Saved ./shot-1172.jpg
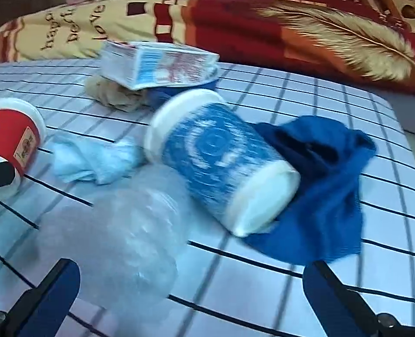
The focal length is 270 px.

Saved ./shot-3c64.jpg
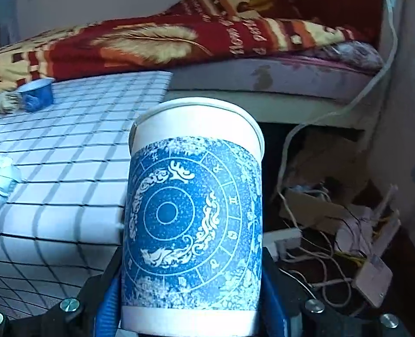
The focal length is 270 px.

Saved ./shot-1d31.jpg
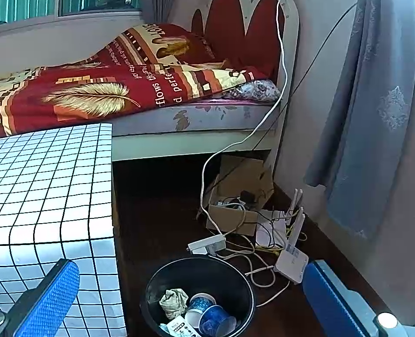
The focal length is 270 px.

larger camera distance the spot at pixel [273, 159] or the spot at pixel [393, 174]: the spot at pixel [273, 159]
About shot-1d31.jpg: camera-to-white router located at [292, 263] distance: 87 centimeters
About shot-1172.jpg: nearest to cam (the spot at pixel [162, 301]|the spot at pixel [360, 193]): the spot at pixel [162, 301]
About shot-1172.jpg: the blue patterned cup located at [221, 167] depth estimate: 14 centimeters
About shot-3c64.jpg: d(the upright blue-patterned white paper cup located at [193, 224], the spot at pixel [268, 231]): 75 centimeters
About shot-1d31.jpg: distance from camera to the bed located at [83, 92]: 83 centimeters
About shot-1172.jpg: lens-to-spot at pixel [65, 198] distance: 19 centimeters
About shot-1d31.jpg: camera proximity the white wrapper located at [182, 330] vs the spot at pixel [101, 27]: the white wrapper located at [182, 330]
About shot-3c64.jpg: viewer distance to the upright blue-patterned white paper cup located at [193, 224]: 8 centimeters
